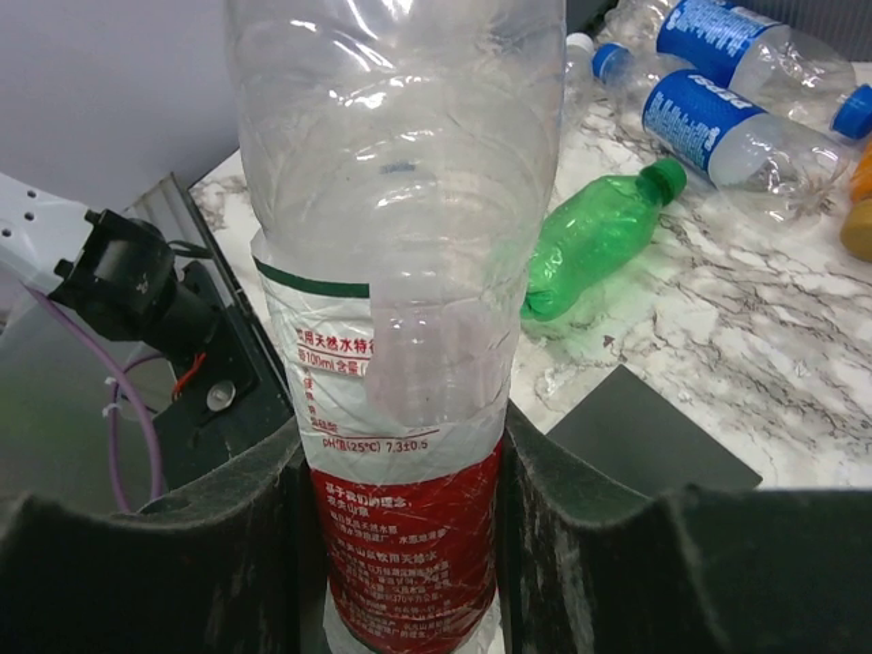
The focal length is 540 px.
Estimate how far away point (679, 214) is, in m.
0.396
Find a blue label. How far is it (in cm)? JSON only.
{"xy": [688, 112], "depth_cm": 36.7}
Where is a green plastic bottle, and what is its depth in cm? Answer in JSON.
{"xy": [604, 225], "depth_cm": 35.1}
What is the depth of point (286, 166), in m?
0.076
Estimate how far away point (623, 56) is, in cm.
44.3
